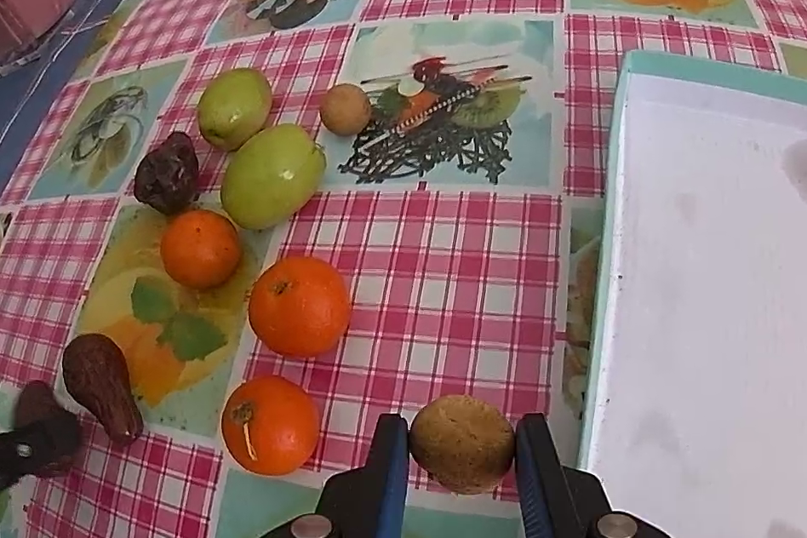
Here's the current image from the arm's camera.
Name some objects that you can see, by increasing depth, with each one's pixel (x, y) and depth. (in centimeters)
- dark purple wrinkled fruit: [95, 373], 18.6 cm
- dark purple wrinkled fruit: [166, 178], 22.0 cm

